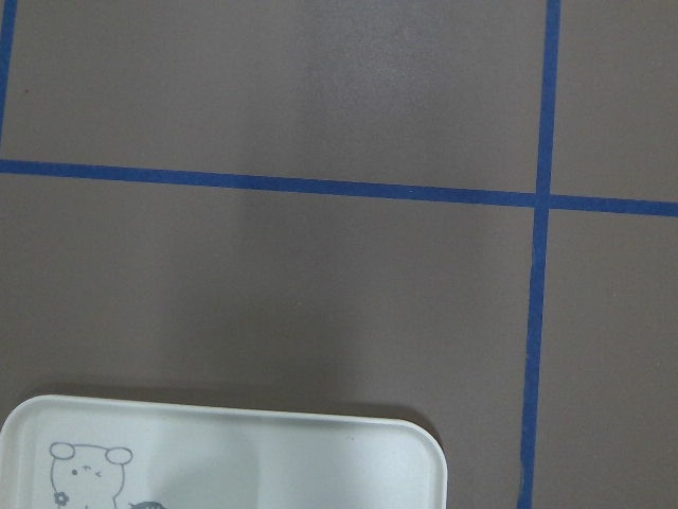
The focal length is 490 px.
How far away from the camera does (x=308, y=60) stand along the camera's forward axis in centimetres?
35.8

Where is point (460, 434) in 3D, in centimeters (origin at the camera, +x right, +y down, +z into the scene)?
(8.5, 12.8, 34.4)

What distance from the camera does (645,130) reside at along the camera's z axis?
13.67 inches

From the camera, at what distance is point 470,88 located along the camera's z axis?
1.158 ft

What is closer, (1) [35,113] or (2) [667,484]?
(2) [667,484]

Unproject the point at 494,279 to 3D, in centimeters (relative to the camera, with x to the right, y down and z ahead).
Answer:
(11.0, 1.9, 34.7)

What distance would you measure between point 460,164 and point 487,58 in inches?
3.15

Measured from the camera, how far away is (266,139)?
35.7cm

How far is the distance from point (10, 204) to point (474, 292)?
0.346m

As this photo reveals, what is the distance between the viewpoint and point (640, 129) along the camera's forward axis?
0.347m

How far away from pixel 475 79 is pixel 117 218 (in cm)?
28.0

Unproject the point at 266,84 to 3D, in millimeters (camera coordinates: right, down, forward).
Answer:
(-53, -123, 358)

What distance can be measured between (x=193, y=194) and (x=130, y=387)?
5.77 inches

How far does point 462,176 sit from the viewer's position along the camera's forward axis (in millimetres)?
351

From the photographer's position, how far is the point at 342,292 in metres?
0.351

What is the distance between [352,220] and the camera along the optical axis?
0.352 meters

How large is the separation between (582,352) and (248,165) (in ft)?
0.893

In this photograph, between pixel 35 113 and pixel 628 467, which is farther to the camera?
pixel 35 113

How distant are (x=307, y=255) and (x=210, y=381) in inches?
4.51

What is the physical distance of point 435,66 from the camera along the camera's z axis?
0.354m
